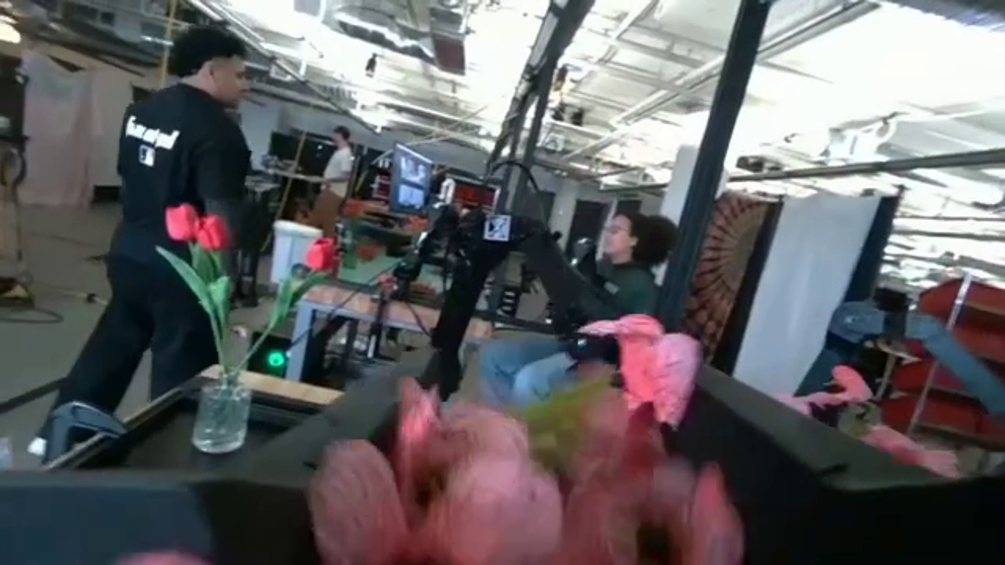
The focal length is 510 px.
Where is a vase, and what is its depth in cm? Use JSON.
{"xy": [225, 394], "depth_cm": 71.2}
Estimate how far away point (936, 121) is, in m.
3.559
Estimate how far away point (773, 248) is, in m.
3.106
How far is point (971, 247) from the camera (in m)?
3.828
